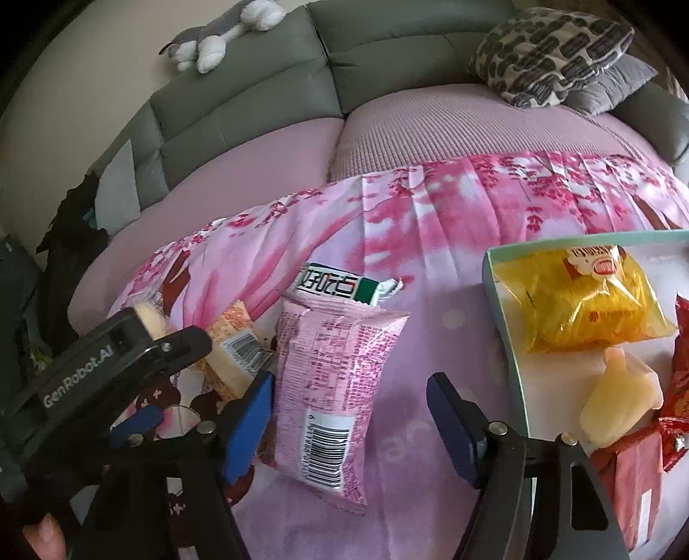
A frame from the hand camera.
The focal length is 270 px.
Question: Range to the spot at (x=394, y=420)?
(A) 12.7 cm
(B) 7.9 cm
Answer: (A)

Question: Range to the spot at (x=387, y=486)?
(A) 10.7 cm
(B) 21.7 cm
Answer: (A)

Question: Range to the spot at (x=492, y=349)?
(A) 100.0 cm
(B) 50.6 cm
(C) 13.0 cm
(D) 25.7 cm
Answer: (C)

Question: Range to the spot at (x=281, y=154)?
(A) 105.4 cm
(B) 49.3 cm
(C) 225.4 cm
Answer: (B)

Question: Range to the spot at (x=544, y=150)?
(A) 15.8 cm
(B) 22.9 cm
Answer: (B)

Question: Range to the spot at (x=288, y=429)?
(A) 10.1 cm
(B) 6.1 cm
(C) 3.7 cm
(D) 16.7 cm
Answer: (A)

